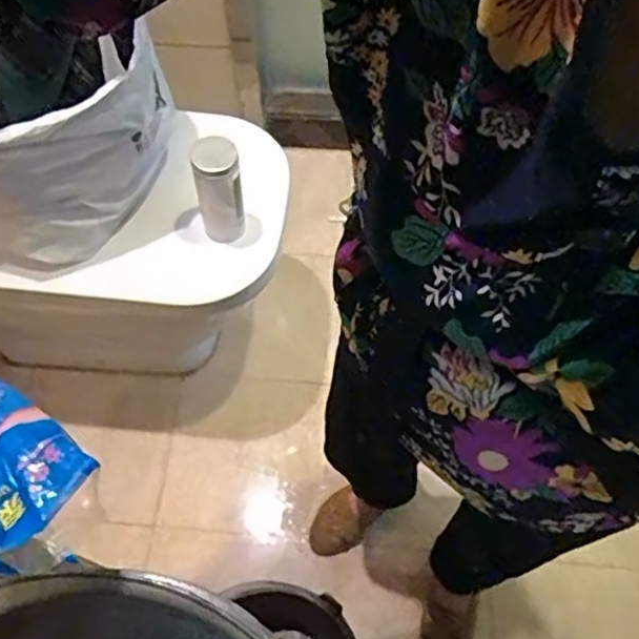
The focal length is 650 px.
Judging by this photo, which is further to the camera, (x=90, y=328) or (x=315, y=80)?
(x=315, y=80)

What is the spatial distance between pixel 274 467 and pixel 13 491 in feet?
2.47

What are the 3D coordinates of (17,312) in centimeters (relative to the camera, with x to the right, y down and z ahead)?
(-51.6, -1.2, 110.7)

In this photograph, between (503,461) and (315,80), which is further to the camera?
(315,80)

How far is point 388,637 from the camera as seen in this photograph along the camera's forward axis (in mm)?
1083

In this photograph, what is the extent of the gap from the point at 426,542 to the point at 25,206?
33.03 inches

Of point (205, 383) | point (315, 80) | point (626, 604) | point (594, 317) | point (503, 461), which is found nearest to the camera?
point (594, 317)

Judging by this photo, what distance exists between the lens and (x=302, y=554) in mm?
1149

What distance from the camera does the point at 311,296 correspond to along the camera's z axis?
1.40m

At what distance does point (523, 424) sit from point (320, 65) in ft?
4.39

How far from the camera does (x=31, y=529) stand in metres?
0.47

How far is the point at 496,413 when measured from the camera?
37.4 cm

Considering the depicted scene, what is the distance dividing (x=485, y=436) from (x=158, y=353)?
0.95 m

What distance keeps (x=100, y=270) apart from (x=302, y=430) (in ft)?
1.74

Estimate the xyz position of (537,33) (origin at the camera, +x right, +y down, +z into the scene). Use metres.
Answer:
(0.069, -0.091, 0.207)

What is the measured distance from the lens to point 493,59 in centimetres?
21.8

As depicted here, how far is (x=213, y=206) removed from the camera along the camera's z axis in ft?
2.82

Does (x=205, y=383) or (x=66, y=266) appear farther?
(x=205, y=383)

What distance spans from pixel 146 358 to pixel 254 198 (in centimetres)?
50.5

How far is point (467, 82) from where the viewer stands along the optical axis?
0.23m

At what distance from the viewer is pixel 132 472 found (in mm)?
1294

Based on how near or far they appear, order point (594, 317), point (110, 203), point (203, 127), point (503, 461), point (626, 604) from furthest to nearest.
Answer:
point (626, 604) > point (203, 127) > point (110, 203) > point (503, 461) > point (594, 317)

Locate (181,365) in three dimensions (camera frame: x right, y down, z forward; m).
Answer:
(-0.282, 0.093, 1.323)
